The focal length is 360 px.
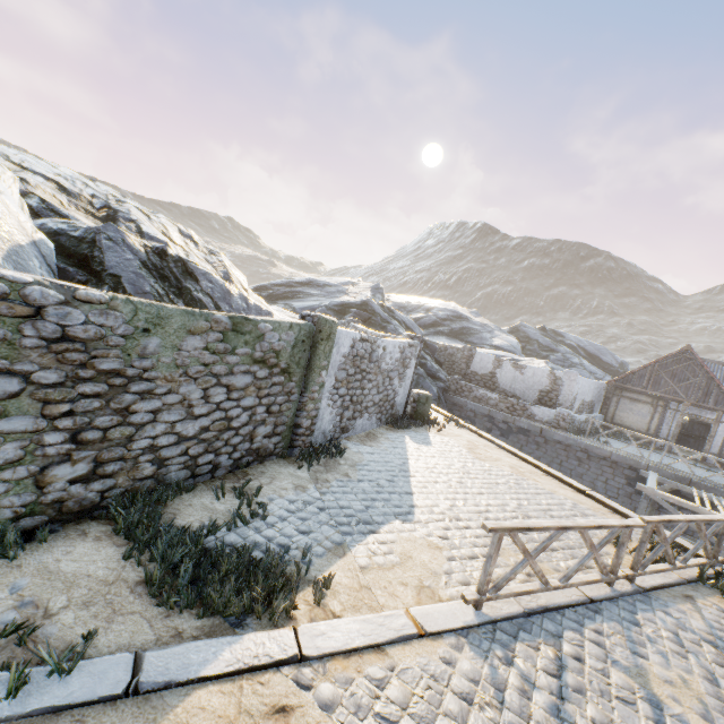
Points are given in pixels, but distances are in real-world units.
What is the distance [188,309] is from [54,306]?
5.25 ft

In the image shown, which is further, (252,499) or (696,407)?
(696,407)

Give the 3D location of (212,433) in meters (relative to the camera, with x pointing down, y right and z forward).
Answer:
(1.23, -2.57, 6.22)

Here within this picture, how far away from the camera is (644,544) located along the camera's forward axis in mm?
6113

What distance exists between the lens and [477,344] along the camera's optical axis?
108 feet

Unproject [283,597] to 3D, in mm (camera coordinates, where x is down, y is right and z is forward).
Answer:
(2616, -872, 4016)

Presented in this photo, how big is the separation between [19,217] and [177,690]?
7523mm

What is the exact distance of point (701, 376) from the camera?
770 inches

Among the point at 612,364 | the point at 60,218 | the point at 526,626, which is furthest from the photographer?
the point at 612,364

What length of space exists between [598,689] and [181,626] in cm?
458

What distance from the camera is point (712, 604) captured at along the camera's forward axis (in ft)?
20.5

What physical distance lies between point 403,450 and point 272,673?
23.7 ft

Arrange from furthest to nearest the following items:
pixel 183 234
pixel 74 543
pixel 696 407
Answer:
pixel 696 407
pixel 183 234
pixel 74 543

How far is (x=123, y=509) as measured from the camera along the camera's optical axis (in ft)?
16.8

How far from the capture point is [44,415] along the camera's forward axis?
4.12 meters

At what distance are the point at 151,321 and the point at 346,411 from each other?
5920 millimetres

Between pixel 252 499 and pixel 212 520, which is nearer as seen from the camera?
pixel 212 520

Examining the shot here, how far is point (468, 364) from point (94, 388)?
21.4 metres

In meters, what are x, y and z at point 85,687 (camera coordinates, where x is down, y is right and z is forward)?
(2.58, -2.20, 2.88)

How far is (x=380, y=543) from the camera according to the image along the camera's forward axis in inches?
226

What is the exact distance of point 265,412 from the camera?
7.21 metres

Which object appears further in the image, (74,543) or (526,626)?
(526,626)

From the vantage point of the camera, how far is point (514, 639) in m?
4.45
